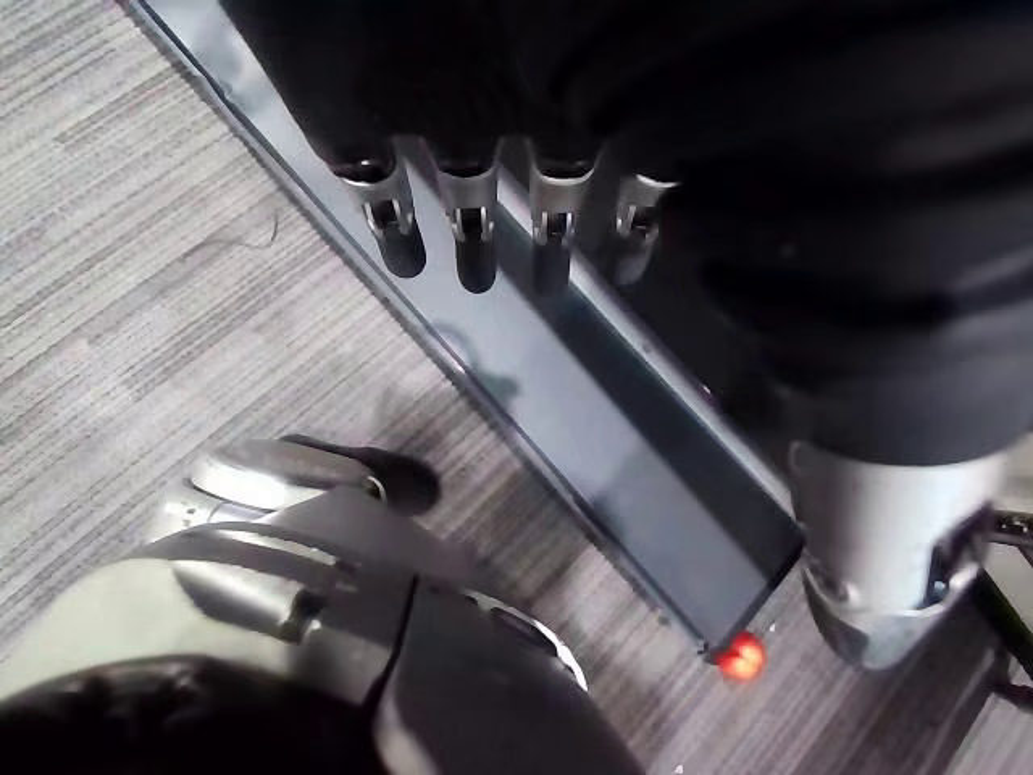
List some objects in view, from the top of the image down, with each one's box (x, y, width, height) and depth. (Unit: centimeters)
gray metal tray: [129, 0, 672, 652], 46.8 cm
small red ball: [717, 633, 50, 50], 54.5 cm

